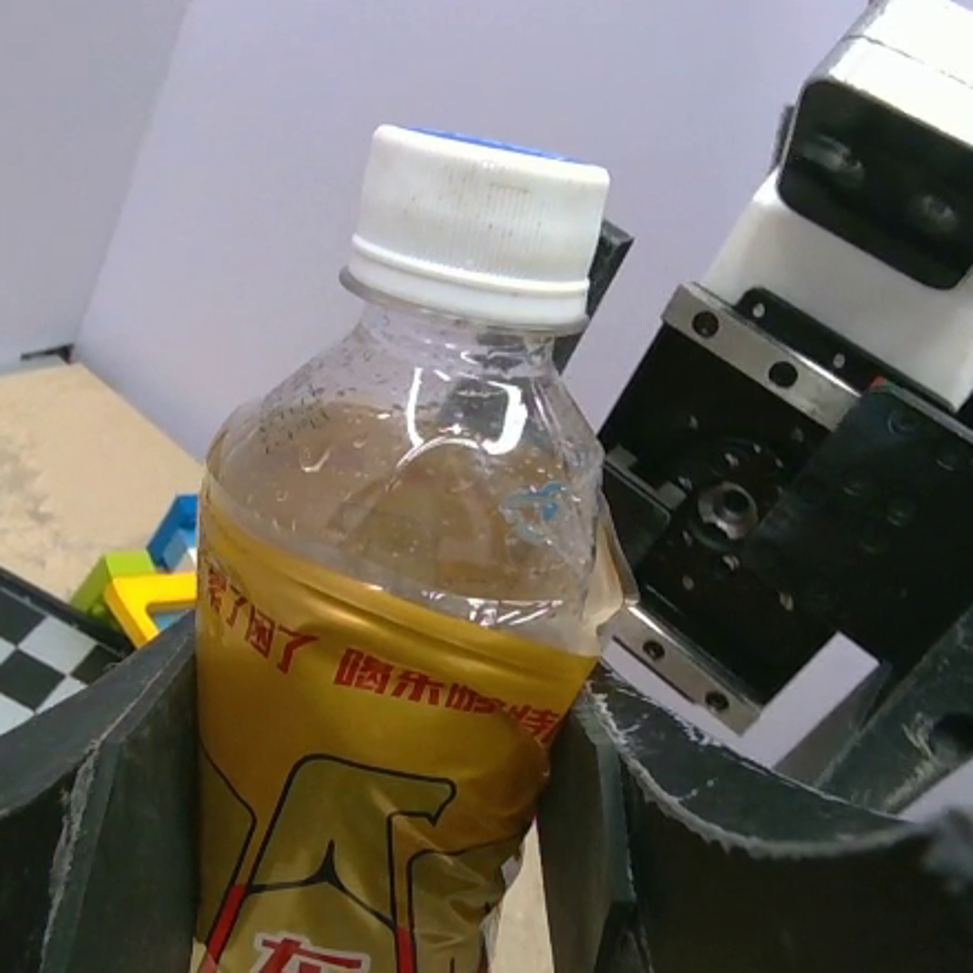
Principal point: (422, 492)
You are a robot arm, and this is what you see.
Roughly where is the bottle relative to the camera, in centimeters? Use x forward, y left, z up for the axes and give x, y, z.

9.6, 0.1, -0.9

